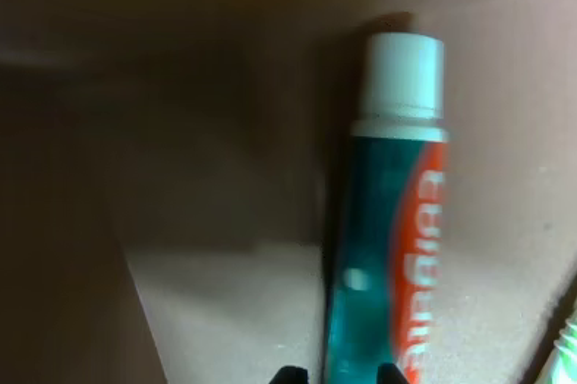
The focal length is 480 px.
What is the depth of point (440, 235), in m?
0.129
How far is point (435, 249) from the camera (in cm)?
13.0
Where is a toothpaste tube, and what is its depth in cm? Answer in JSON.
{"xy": [388, 242], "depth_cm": 10.7}
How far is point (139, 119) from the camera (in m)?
0.118
